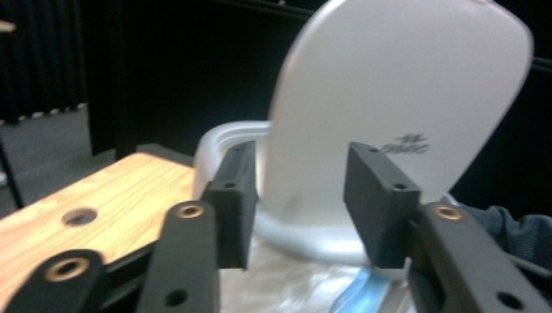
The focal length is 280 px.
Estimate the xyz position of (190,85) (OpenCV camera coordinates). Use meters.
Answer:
(-0.444, -0.370, 1.466)

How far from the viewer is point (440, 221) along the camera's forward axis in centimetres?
6.6

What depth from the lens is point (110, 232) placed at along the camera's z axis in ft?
1.48

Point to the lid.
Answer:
(405, 85)

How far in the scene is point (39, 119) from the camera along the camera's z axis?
2.04 metres

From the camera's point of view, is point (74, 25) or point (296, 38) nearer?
point (296, 38)

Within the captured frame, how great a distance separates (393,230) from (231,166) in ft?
0.17

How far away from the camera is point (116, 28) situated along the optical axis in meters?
1.25

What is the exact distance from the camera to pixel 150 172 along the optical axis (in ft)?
2.05

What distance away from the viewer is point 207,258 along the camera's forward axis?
0.181ft

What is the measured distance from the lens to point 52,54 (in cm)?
197.5

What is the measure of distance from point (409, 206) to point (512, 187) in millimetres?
1440

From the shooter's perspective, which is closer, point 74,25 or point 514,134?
point 514,134

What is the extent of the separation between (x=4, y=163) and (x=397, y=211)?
4.261ft

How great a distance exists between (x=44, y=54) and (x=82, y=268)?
254.4 centimetres

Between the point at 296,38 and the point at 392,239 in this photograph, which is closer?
the point at 392,239

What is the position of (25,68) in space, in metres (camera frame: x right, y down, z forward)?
(-1.662, -0.585, 1.859)

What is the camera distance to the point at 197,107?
1507 mm
